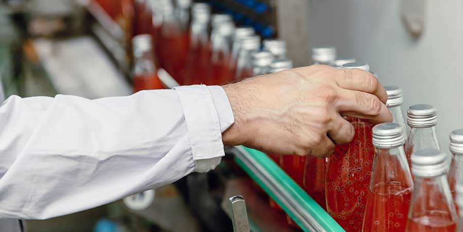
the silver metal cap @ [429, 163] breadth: 4.1 centimeters
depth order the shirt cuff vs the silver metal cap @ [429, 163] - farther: The shirt cuff
